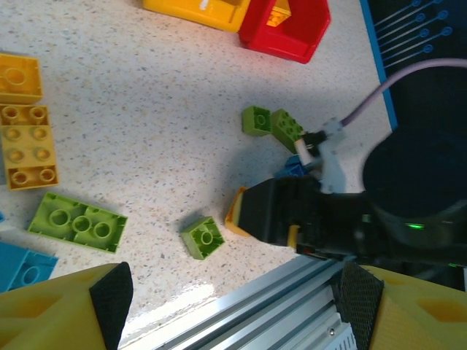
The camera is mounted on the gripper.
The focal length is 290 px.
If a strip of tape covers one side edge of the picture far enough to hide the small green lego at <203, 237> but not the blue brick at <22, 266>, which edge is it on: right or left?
right

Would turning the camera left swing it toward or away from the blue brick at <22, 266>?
toward

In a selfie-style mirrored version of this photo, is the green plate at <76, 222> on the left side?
no

